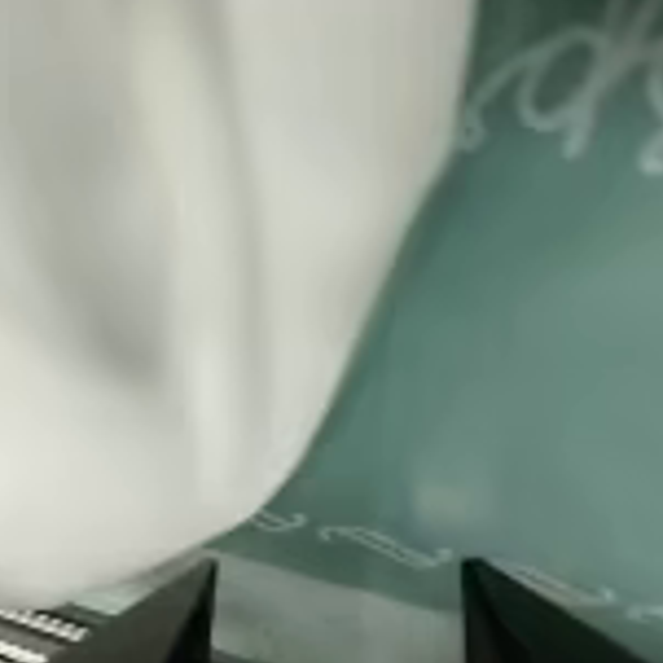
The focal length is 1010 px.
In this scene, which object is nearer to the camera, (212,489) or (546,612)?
(546,612)

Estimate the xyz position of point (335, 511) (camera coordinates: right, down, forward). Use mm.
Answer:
(1, 44, 244)

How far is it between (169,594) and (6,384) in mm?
89

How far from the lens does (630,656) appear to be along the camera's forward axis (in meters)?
0.146

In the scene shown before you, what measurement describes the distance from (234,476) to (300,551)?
53 millimetres

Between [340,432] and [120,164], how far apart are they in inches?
3.05

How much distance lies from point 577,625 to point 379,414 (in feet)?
0.229

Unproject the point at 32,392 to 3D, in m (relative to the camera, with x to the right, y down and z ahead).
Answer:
(-0.070, 0.014, 0.235)

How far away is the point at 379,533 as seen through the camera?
241 mm

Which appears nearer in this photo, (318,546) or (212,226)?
(212,226)

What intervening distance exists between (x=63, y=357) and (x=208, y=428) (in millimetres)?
38

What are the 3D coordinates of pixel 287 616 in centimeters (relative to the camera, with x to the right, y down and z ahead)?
(-1.3, 8.3, 28.8)

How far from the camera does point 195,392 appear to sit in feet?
0.680

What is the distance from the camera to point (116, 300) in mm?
205

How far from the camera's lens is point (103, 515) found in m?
0.255

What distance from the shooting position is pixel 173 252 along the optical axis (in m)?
0.190

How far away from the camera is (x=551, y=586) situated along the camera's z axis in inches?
8.89

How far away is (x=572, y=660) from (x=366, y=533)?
104 mm

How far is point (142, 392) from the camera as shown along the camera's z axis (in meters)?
0.220

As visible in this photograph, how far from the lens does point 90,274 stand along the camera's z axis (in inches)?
7.99
